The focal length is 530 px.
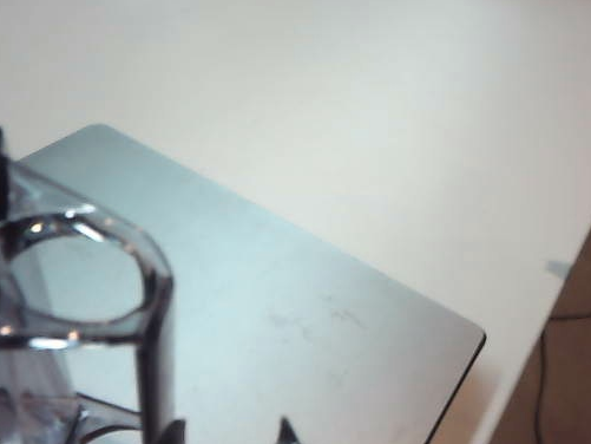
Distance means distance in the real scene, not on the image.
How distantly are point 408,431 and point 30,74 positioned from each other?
344 mm

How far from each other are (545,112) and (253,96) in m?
0.205

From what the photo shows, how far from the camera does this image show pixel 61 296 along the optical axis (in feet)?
0.677

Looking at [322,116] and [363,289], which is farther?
[322,116]

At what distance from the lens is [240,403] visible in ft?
0.586

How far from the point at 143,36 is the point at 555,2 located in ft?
1.337

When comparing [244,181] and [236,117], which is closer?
[244,181]

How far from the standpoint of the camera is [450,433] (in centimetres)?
19.8

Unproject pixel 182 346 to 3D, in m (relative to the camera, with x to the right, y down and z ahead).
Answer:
(-0.041, 0.045, 0.194)

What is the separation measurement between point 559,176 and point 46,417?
0.973 ft

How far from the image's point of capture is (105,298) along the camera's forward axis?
0.680 ft

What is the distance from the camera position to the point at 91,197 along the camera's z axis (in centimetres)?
25.1

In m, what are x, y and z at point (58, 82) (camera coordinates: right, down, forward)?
(-0.164, -0.097, 0.370)

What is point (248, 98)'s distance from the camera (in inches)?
14.58

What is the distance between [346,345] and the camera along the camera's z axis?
19.9 centimetres

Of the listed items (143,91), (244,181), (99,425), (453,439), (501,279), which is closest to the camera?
(99,425)

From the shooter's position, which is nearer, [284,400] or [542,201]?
[284,400]

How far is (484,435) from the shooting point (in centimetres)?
19.9

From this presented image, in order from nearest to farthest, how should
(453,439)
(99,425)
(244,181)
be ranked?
(99,425), (453,439), (244,181)

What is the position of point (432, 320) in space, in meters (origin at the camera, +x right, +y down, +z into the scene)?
(0.054, 0.039, 0.211)

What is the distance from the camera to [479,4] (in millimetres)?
535

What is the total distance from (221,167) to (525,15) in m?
0.372

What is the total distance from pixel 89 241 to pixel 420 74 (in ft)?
0.942
